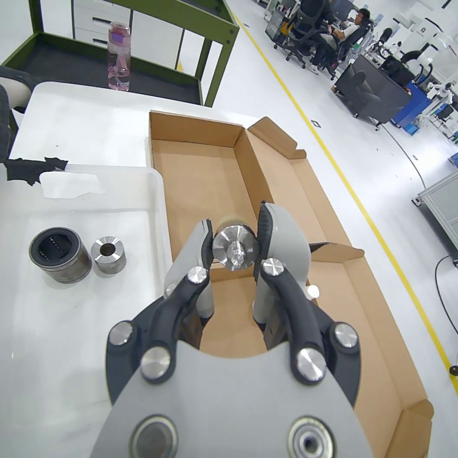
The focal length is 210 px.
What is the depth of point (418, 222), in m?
2.28
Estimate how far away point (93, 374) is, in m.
0.24
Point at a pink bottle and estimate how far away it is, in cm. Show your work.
Location: (118, 61)
Edges: (107, 56), (131, 56)
Span in the image = 131 - 107 = 24 px
Actual span ≈ 7.8 cm
Depth = focal length * actual span / span in the image = 210 * 7.8 / 24 = 68.2 cm
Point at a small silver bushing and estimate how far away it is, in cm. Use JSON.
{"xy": [108, 256], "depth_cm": 28.4}
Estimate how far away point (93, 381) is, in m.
0.24
